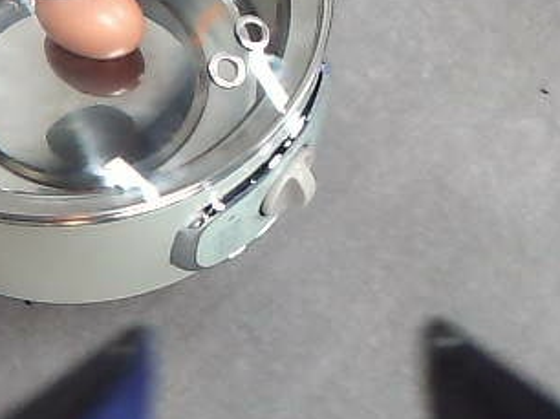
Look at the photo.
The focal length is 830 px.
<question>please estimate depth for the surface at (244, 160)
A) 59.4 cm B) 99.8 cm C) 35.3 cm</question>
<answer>C</answer>
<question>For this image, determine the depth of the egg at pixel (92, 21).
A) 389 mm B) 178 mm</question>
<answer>A</answer>
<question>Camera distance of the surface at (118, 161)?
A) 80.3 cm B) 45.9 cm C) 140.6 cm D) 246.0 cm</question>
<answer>B</answer>
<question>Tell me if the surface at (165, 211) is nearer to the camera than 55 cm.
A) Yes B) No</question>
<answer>A</answer>
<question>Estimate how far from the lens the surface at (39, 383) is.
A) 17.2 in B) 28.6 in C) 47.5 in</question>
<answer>A</answer>
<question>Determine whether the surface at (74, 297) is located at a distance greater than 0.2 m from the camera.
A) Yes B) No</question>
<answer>A</answer>
